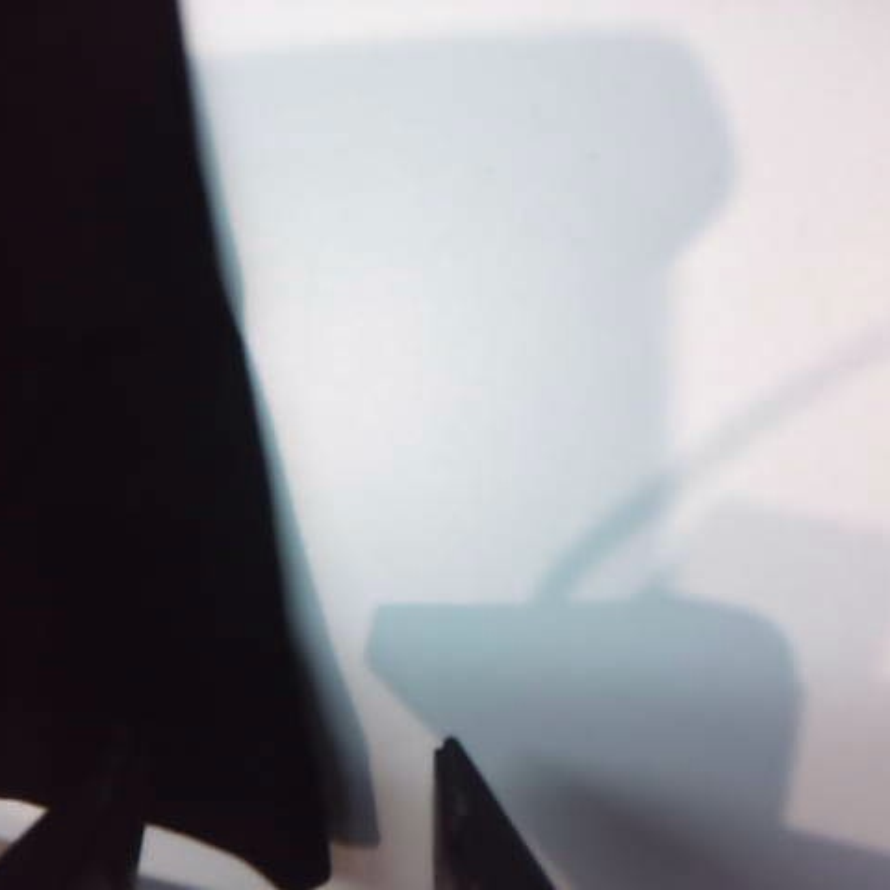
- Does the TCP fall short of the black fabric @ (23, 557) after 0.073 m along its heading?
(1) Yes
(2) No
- (2)
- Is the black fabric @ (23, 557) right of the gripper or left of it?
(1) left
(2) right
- (1)
